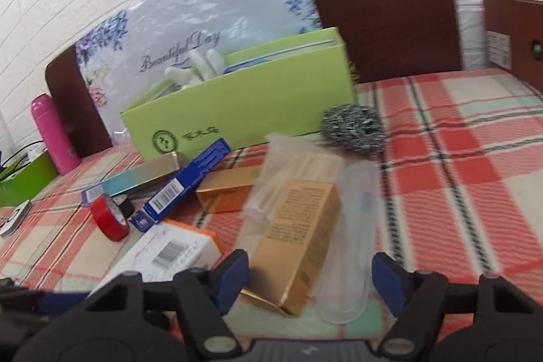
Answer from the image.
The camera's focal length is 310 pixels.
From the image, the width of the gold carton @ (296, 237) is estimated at 0.038 meters.
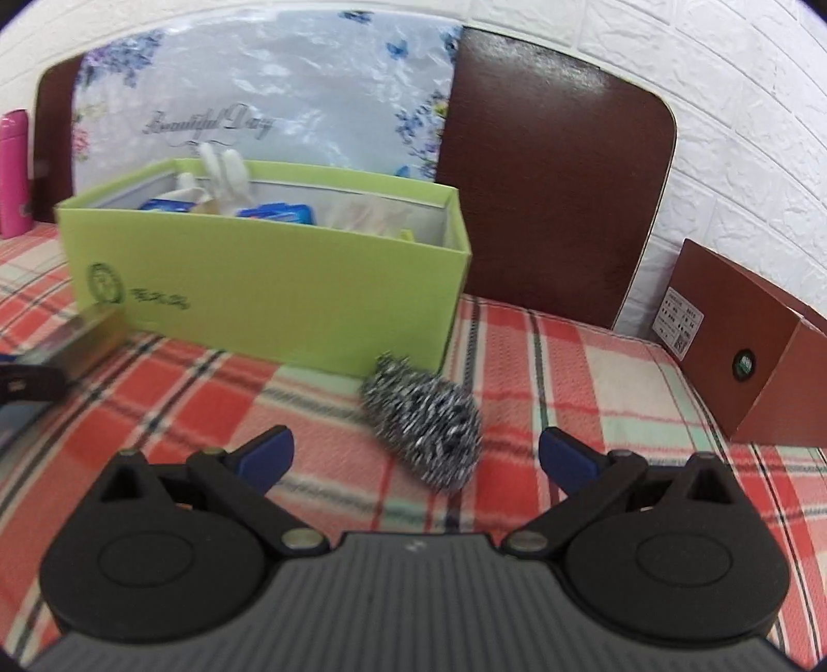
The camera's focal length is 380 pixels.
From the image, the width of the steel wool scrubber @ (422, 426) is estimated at 0.043 meters.
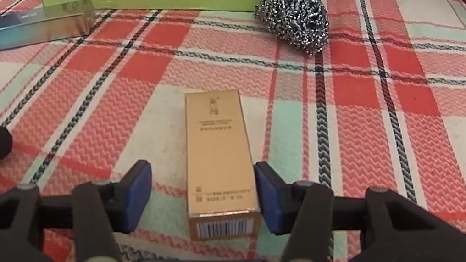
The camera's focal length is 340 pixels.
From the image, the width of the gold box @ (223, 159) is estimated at 0.027 meters.
